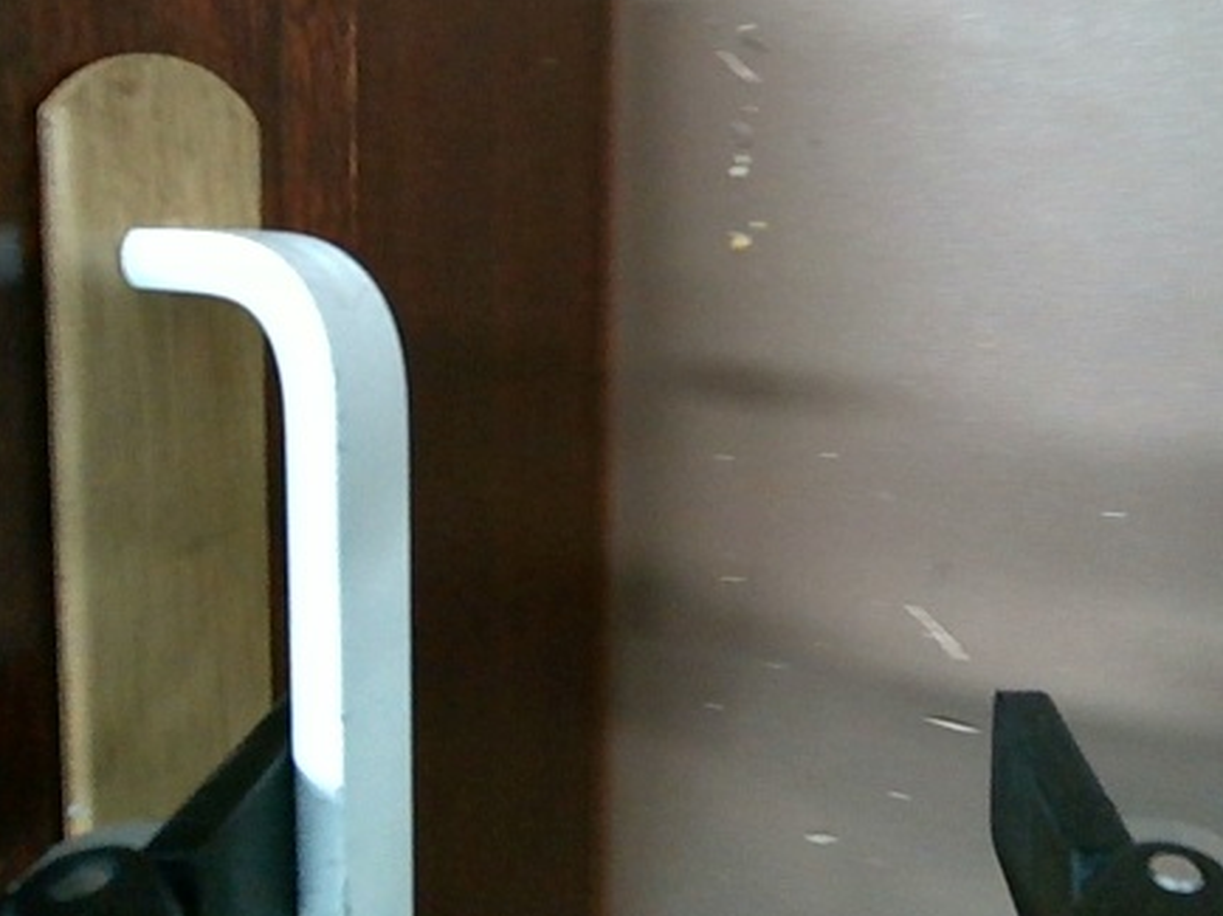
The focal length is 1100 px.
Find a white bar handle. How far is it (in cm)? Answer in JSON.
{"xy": [305, 291], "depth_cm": 12.4}
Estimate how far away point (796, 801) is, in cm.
27.4
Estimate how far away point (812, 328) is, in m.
0.26
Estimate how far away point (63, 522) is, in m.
0.13
